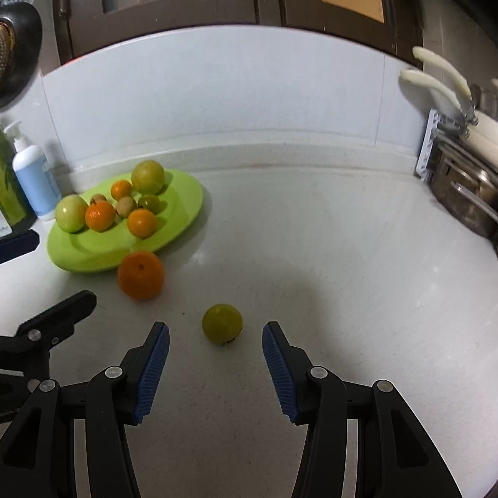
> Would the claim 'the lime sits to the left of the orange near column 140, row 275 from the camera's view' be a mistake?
yes
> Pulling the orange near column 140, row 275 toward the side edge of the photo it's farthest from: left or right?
right
